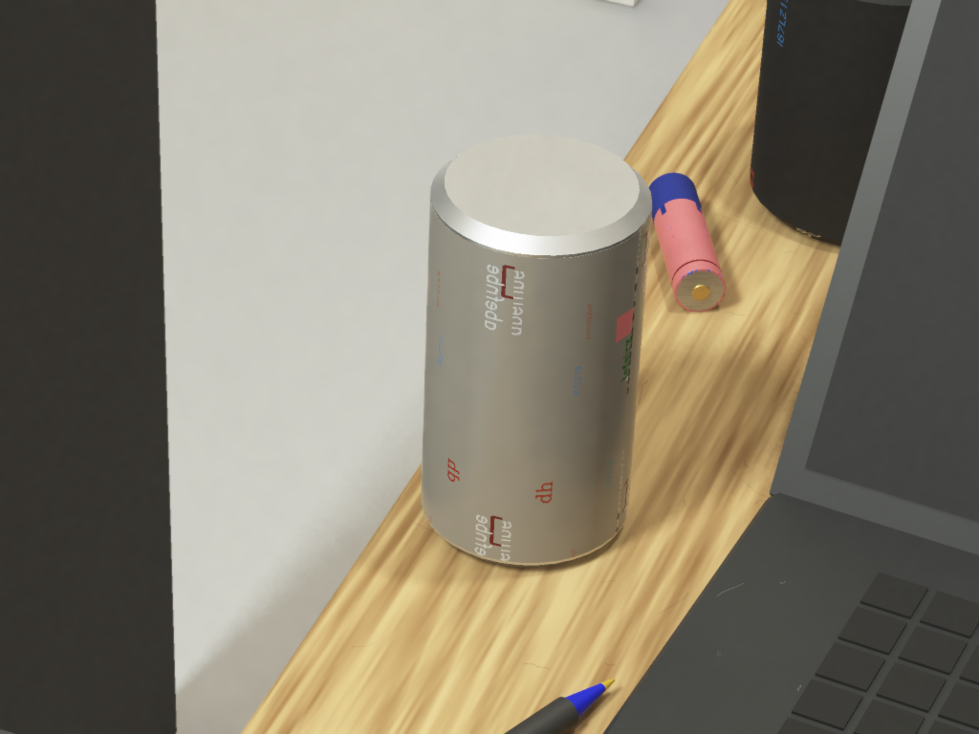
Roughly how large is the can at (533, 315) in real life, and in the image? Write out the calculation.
Physical size ~ 13.3 cm
Edges: (520, 566), (544, 135)
Size in the image = sqrt((544 - 520)**2 + (566 - 135)**2) = 432 px
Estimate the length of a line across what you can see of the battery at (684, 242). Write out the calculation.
Physical size ~ 1.8 cm
Edges: (661, 249), (709, 235)
Size in the image = sqrt((709 - 661)**2 + (249 - 235)**2) = 50 px
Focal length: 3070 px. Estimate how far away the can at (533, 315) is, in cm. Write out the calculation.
Depth = focal length * physical size / size in the image = 3070 * 13.3 / 432 = 94.5 cm
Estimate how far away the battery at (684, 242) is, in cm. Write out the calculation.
Depth = focal length * physical size / size in the image = 3070 * 1.8 / 50 = 110.5 cm
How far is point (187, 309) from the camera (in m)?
2.157
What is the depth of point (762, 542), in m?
0.950
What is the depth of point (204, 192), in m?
2.285
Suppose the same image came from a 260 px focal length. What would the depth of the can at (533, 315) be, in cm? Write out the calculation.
Depth = focal length * physical size / size in the image = 260 * 13.3 / 432 = 8.0 cm
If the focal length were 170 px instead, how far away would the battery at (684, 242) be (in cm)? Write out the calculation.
Depth = focal length * physical size / size in the image = 170 * 1.8 / 50 = 6.1 cm
